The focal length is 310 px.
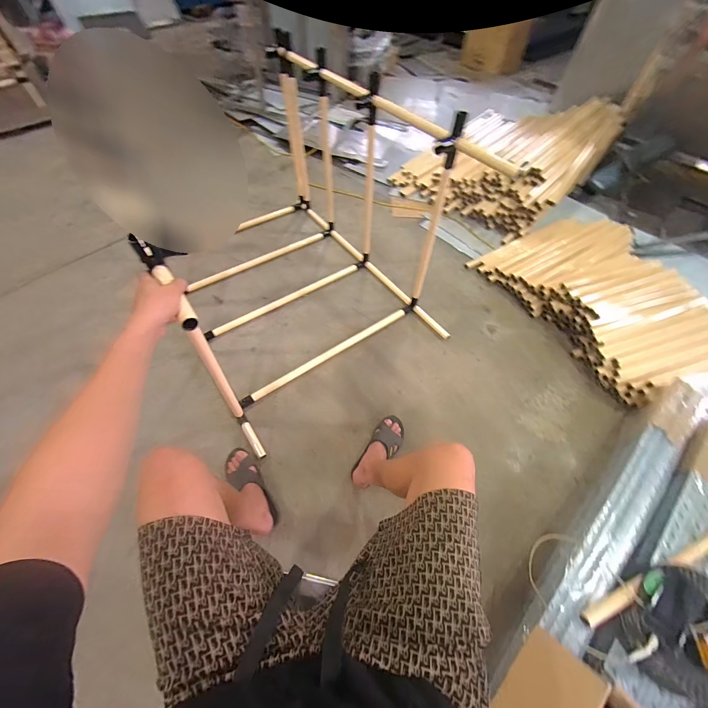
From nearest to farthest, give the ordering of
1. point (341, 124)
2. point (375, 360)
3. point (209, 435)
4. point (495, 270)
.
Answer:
point (209, 435), point (375, 360), point (495, 270), point (341, 124)

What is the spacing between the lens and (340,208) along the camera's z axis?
1.556 meters

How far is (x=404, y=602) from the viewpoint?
44.8 cm

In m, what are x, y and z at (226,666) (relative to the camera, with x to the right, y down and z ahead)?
(-0.154, 0.378, 0.381)

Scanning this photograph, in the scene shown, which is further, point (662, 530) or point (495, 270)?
point (495, 270)

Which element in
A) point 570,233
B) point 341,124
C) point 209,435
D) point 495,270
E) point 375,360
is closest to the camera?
point 209,435

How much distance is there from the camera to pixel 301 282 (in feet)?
4.916

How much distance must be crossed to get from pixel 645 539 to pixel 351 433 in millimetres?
842

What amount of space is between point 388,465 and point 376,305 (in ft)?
2.782

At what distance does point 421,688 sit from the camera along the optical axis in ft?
1.246

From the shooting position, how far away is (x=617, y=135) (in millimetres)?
1800

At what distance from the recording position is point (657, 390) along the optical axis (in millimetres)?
1043

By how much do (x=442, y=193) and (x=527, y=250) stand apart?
0.548 m

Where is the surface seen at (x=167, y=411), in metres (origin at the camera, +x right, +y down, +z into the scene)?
(-0.582, 0.181, 0.981)

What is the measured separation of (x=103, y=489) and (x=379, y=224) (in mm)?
1853

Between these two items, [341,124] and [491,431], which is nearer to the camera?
[491,431]

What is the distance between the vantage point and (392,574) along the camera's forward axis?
1.597ft

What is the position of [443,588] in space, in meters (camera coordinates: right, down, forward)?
(0.126, 0.329, 0.442)

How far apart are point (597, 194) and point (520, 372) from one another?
138.1 centimetres

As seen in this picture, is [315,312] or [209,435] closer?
[209,435]

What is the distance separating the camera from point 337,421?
108.1cm

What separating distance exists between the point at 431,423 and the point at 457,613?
697 mm

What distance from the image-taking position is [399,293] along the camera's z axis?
137.9cm
